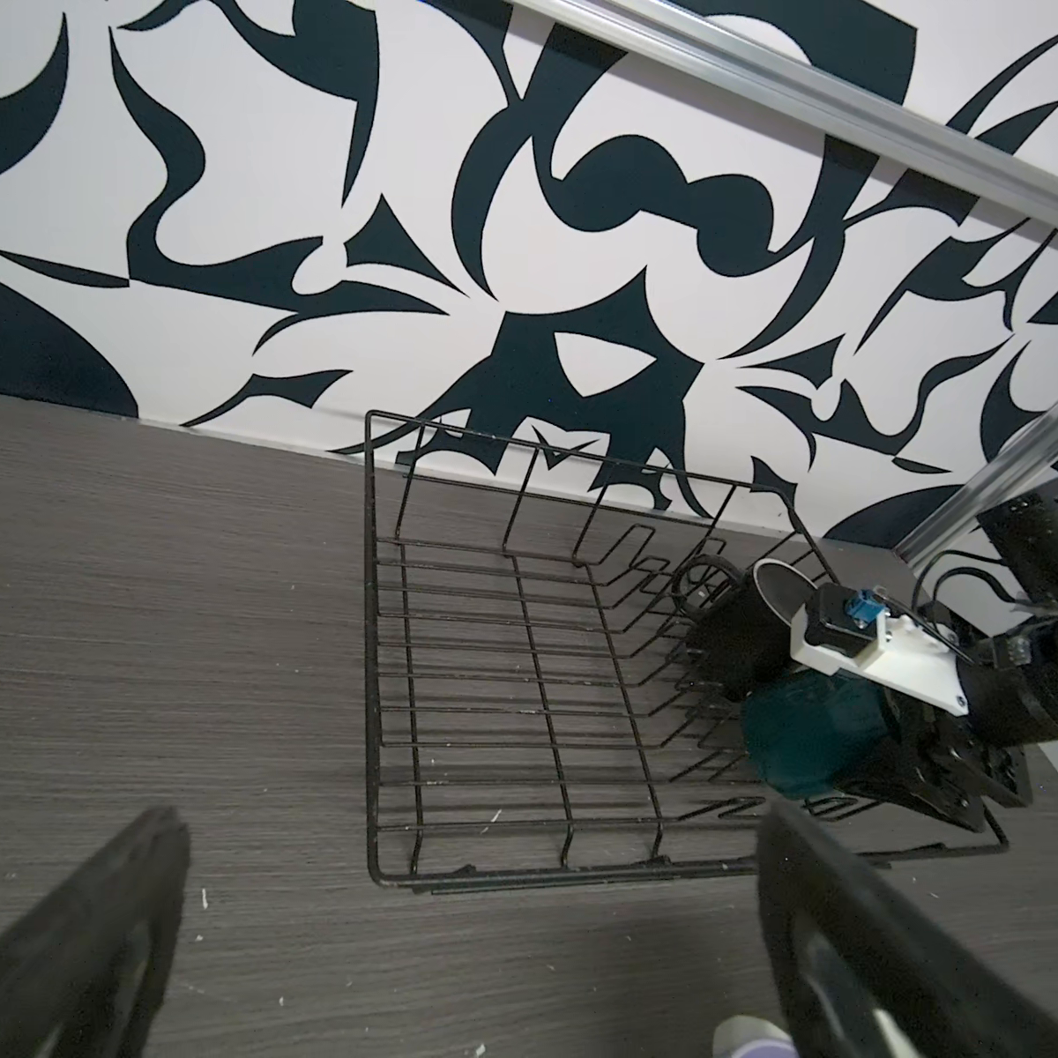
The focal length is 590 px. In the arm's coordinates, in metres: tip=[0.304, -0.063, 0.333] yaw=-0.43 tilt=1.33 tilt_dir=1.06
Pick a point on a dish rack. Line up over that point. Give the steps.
Dish rack: at (558, 758)
Where the gripper would land: below the image
Error right in the image ≈ 0.175 m
Error up in the image ≈ 0.185 m
Image right, in the arm's axes = (cos(yaw), sin(yaw)) = (cos(-0.43), sin(-0.43)) = (0.909, -0.417)
Image up, in the arm's axes = (-sin(yaw), cos(yaw)) = (0.417, 0.909)
Move = error right · image right + error up · image up = 0.175 · (0.909, -0.417) + 0.185 · (0.417, 0.909) = (0.236, 0.095) m
Goal = tip + move = (0.304, -0.063) + (0.236, 0.095) = (0.540, 0.032) m
Distance to move = √(0.236² + 0.095²) = 0.254 m
Lined up to begin with (within 0.02 m)? 0.254 ≥ 0.02, so no
